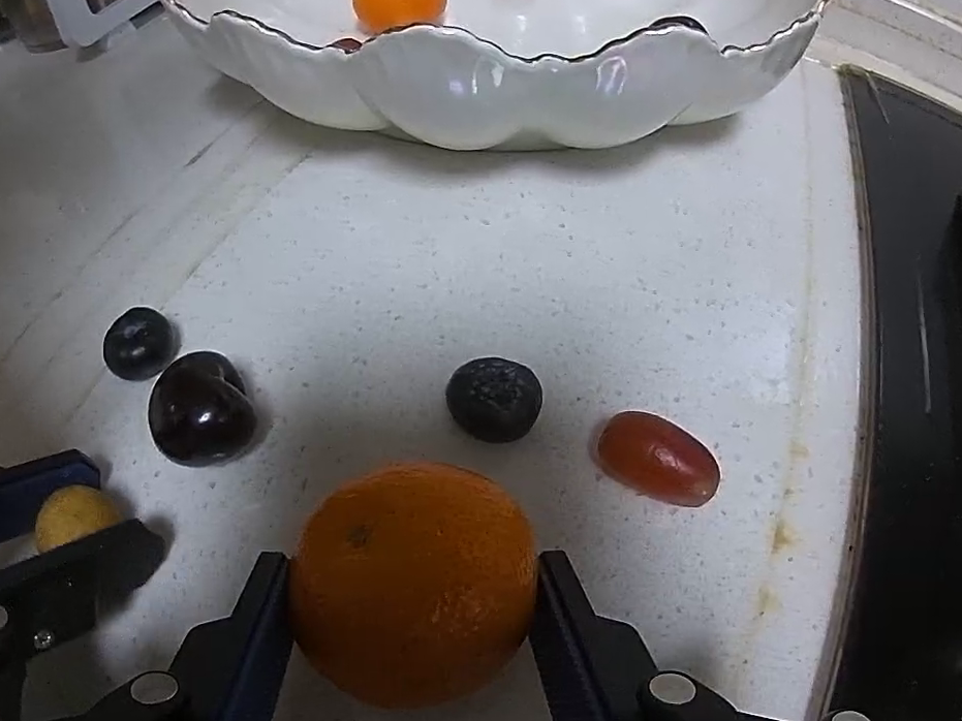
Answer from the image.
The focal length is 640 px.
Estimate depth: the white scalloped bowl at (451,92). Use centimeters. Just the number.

16

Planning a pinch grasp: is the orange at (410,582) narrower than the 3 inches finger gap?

Yes.

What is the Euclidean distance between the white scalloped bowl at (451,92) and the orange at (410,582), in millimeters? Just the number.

128

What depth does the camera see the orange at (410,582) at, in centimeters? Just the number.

10

